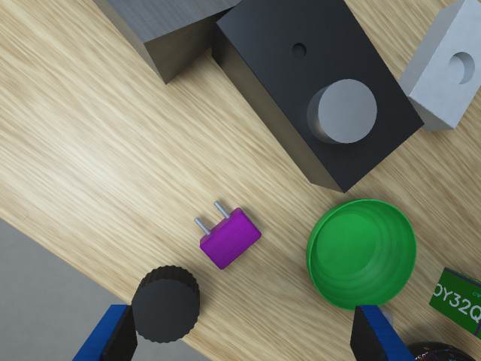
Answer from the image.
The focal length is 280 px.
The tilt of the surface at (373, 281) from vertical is 42°.
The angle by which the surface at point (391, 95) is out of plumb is 90°.
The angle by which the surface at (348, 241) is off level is 0°.
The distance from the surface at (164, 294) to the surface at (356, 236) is 16 cm.
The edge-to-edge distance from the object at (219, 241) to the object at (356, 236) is 4 cm.
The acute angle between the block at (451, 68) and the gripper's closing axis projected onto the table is 60°.
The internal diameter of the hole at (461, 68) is 2 cm.
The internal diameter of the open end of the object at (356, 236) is 8 cm.
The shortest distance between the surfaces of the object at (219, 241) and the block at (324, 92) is 6 cm.
